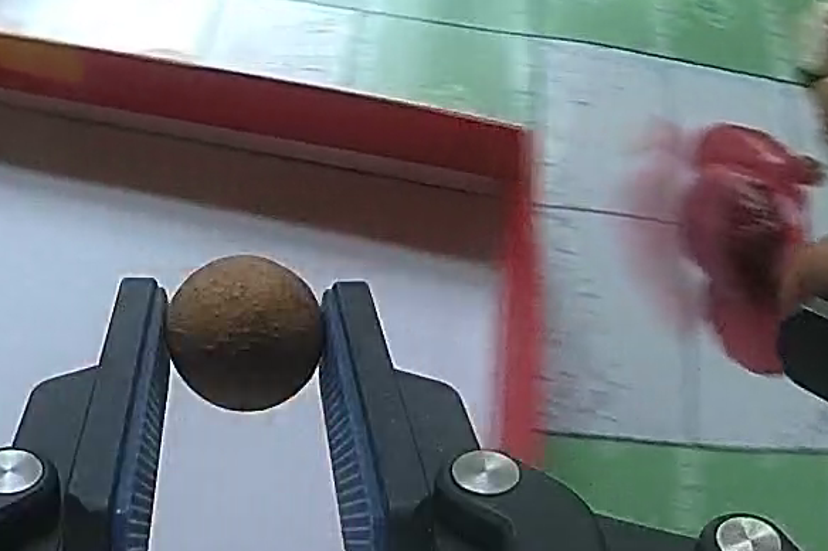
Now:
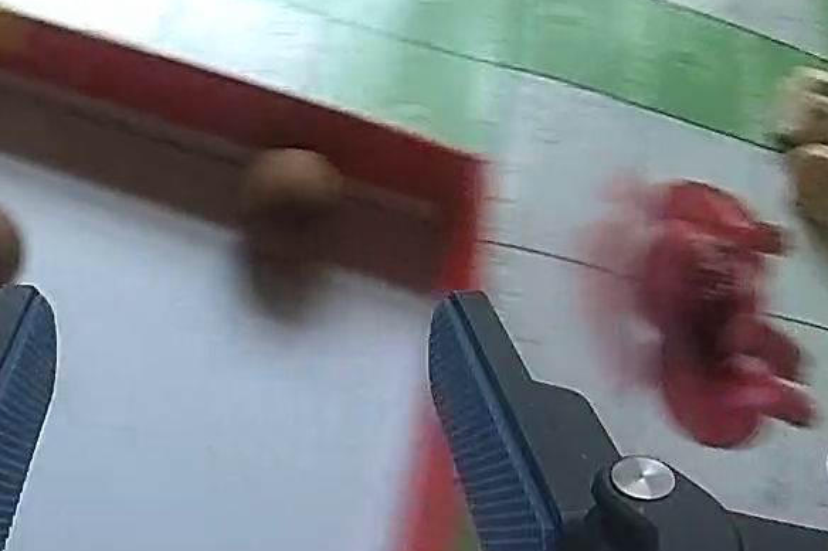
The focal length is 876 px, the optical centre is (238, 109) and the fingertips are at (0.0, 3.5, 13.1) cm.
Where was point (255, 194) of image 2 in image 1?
[315, 188]
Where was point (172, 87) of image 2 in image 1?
[224, 96]
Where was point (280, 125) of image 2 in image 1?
[329, 120]
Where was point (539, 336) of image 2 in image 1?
[596, 289]
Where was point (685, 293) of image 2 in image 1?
[730, 233]
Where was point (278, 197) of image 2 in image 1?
[336, 189]
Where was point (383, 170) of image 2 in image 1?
[430, 151]
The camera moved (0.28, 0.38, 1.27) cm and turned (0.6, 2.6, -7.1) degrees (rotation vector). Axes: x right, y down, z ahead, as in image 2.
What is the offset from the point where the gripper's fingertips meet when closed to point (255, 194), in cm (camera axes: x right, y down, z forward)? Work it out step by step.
Same point in image 1: (315, 188)
Lens distortion: small
Without the rotation = (315, 188) rotated by (-0.6, -2.6, 7.1) degrees = (264, 203)
Shift in x = 264 - 255 = 9 px, too small to triangulate
Depth by eye ≈ 19.7 cm
Right of the camera = (x - centre x) · depth / focal length = (255 - 238) · 19.7 / 876 = 0.4 cm
Down from the camera = (y - centre y) · depth / focal length = (194 - 109) · 19.7 / 876 = 1.9 cm
Offset = (right, down, depth) - fingertips = (0.4, 1.9, 19.7) - (0.0, 3.5, 13.1) = (0.4, -1.6, 6.6) cm
If I closed now, would that point be between the fingertips? no
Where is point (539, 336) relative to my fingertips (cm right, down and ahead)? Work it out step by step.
Same point in image 1: (596, 289)
Lens distortion: too large to triangulate
Depth by eye ≈ 20.3 cm
Right of the camera ≈ 7.5 cm
Down from the camera ≈ 5.6 cm
Offset = (right, down, depth) - fingertips = (7.5, 5.6, 20.3) - (0.0, 3.5, 13.1) = (7.5, 2.1, 7.2) cm
If I closed now, would that point be between the fingertips? no
